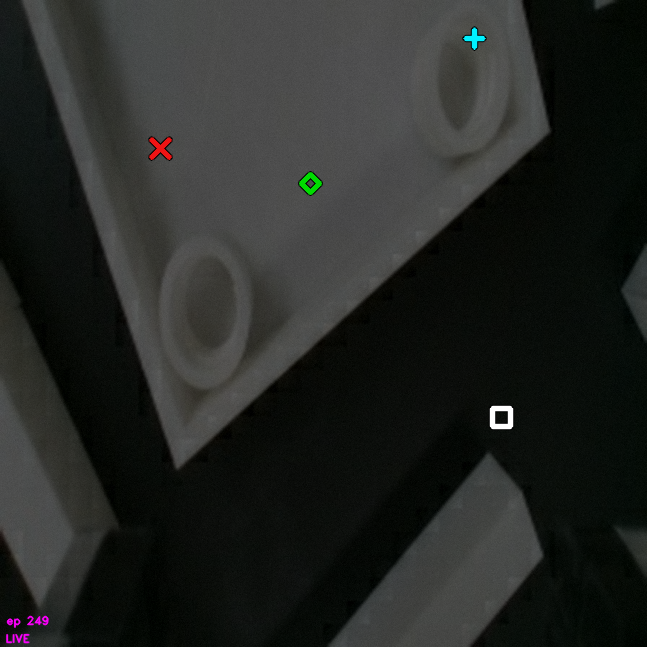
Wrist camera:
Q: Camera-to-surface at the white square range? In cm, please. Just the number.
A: 22.2
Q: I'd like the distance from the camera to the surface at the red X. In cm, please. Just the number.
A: 18.9
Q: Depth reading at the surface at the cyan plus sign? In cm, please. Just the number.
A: 18.2
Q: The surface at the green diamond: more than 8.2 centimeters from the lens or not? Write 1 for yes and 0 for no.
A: 1
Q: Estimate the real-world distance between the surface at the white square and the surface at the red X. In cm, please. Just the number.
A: 17.0
